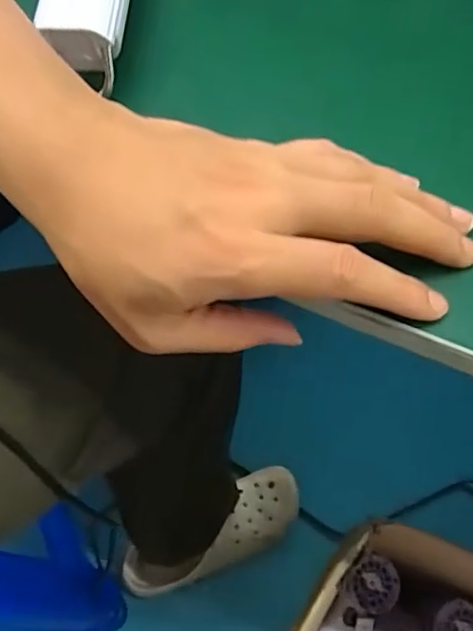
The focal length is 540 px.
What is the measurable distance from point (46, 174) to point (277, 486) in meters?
0.746

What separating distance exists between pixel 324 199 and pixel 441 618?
0.599 metres

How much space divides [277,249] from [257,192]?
22mm

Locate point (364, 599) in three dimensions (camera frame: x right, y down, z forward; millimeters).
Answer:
(157, 341, 637)

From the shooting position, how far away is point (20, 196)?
0.225m

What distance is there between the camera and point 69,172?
216mm

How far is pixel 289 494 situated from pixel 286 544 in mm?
87

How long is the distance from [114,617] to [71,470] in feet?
1.750

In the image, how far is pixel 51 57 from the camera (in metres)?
0.244

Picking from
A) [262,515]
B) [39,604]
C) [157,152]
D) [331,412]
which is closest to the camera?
[157,152]

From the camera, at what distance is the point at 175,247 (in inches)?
7.66

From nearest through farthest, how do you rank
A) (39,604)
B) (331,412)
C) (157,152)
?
(157,152), (39,604), (331,412)

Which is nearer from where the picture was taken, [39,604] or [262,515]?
[39,604]

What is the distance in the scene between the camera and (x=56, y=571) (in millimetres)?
753

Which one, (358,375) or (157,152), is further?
(358,375)

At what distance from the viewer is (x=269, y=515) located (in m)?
0.853

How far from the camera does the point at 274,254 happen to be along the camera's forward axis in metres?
0.194

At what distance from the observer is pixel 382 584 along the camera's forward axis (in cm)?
64.2

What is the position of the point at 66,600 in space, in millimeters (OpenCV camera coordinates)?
(-225, 390, 780)

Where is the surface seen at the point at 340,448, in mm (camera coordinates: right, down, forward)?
(190, 238, 948)

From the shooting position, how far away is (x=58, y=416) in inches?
17.05
